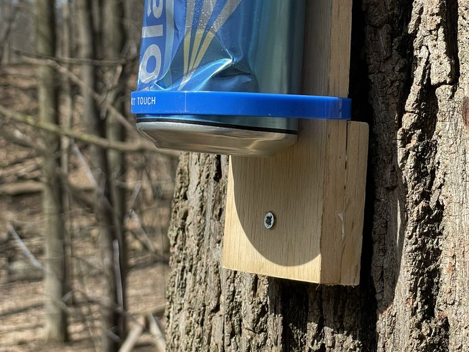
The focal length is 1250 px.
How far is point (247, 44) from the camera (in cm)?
51.1
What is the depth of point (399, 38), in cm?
53.6
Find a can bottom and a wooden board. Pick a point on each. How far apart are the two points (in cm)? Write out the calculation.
Can bottom: at (215, 138), depth ≈ 50.8 cm
Wooden board: at (320, 148), depth ≈ 52.5 cm
Difference across the image ≈ 4.3 cm
Depth difference = 52.5 - 50.8 = 1.7 cm
Straight-line distance = √(difference across the image² + depth difference²) = √(4.3² + 1.7²) = 4.6 cm
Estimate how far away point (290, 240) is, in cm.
53.1
